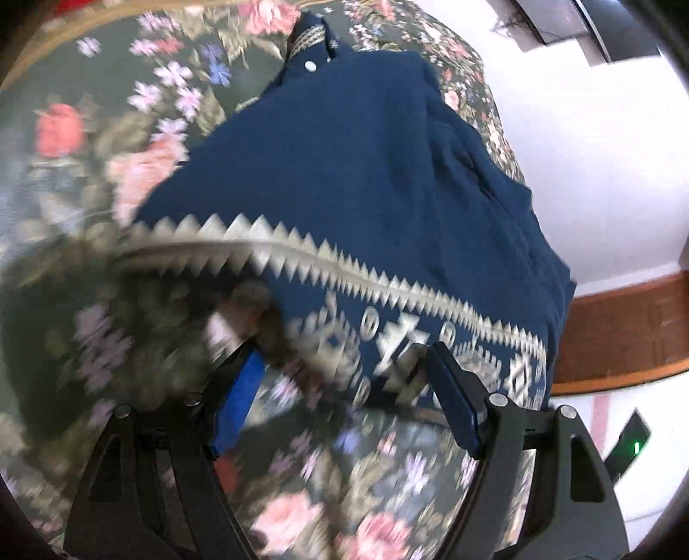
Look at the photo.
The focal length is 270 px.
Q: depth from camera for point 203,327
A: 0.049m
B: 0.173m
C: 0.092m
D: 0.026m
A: C: 0.092m
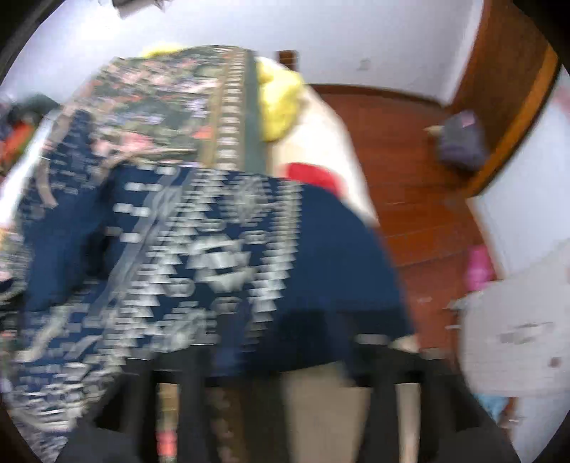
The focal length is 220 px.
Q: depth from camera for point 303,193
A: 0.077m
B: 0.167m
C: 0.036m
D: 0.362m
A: B: 0.167m
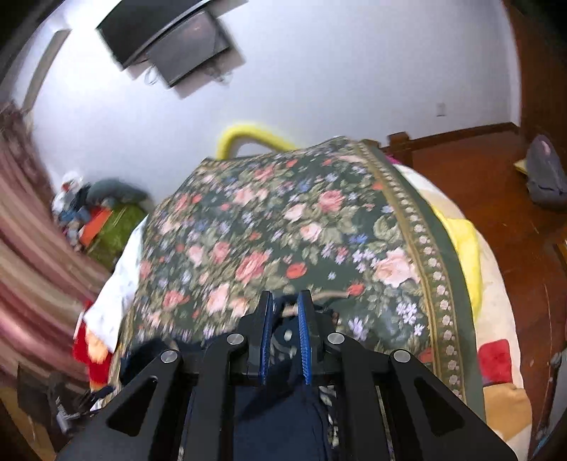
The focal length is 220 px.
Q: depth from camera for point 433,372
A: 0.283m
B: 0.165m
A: B: 0.165m
